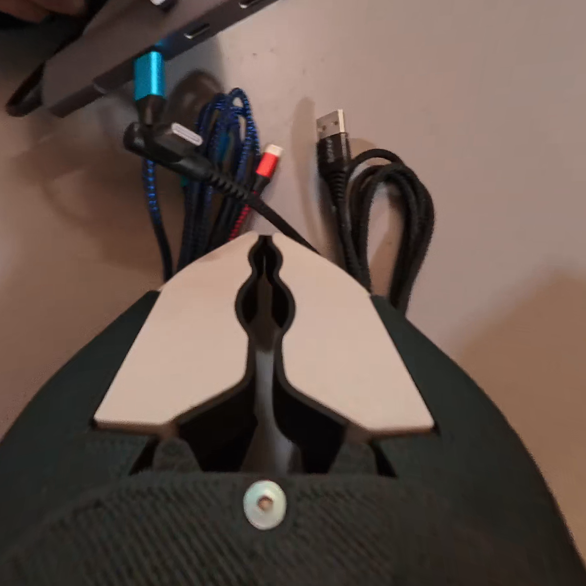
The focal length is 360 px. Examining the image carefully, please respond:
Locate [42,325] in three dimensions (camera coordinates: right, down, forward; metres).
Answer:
(-0.112, 0.013, 0.152)

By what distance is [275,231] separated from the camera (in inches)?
6.41

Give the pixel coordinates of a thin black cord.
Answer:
(256, 204)

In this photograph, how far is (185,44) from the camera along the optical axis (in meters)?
0.096

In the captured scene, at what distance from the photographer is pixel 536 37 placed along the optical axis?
182 mm

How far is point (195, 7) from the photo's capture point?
0.088 m

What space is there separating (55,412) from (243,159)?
0.123 m

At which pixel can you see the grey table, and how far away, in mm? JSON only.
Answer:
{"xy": [510, 60], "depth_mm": 180}

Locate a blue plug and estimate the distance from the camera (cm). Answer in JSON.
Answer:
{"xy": [148, 74], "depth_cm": 9.4}

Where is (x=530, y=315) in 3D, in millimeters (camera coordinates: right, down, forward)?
(103, 8, 169)

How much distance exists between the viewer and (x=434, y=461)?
6.5cm

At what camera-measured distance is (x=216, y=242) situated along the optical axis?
6.04 inches

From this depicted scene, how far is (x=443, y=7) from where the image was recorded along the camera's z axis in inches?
7.09

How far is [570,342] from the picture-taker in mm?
169

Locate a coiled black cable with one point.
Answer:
[385,199]
